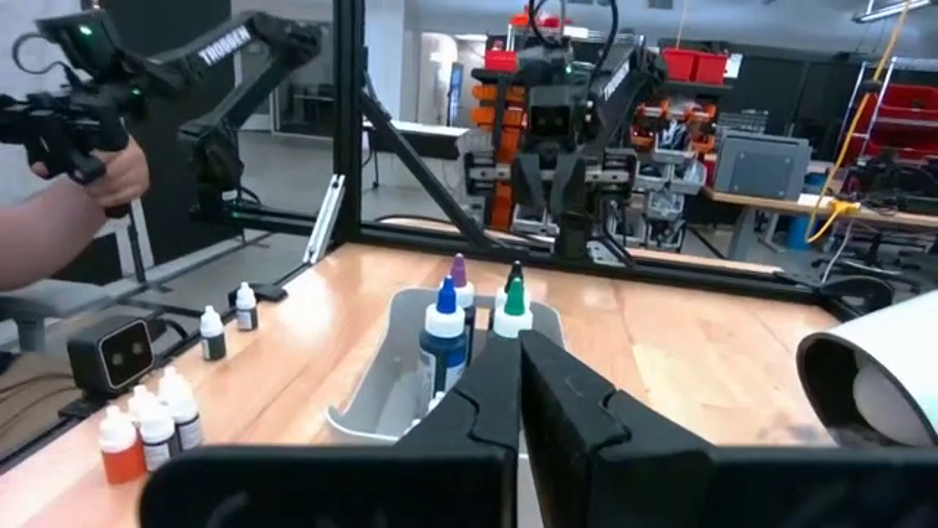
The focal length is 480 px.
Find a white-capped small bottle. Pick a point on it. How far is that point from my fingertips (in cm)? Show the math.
Where the fingertips would meet: pixel (517, 346), depth ≈ 10.9 cm
White-capped small bottle: pixel (245, 302), depth ≈ 46.5 cm
Ahead = object depth − fingertip depth = 46.5 − 10.9 = 35.6 cm
Right of the fingertips ≈ -23.3 cm
Down from the fingertips ≈ 1.9 cm
Total distance = √(ahead² + right² + down²) = √(35.6² + (-23.3)² + 1.9²) = 42.6 cm
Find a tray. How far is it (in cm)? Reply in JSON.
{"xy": [373, 423], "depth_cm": 34.1}
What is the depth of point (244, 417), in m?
0.35
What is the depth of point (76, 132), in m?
0.43
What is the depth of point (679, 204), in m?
2.13
